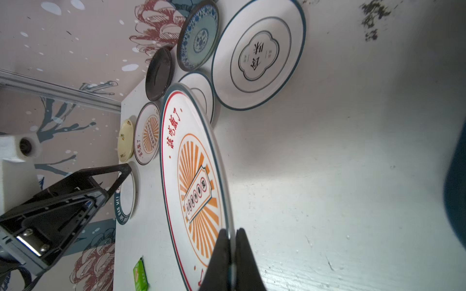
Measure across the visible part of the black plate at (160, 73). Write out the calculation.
Real size: about 15.9 cm
Edge pixels: (152, 100), (167, 45)
Size in pixels = sqrt((167 - 152)^2 + (100 - 45)^2) = 57 px
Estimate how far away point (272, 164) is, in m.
0.25
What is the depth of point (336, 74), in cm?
20.5
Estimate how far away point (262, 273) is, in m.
0.24
